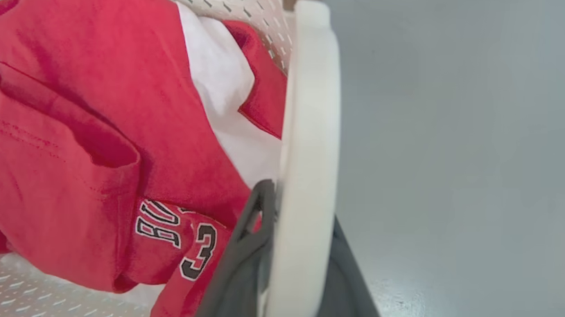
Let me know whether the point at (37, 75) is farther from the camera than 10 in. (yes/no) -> no
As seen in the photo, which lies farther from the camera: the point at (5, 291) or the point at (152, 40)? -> the point at (5, 291)
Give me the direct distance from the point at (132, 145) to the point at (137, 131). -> 0.3 in
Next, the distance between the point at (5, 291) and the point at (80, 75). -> 6.2 in
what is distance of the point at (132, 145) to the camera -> 7.0 in
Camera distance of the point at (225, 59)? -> 6.7 in
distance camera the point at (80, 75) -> 7.0 in
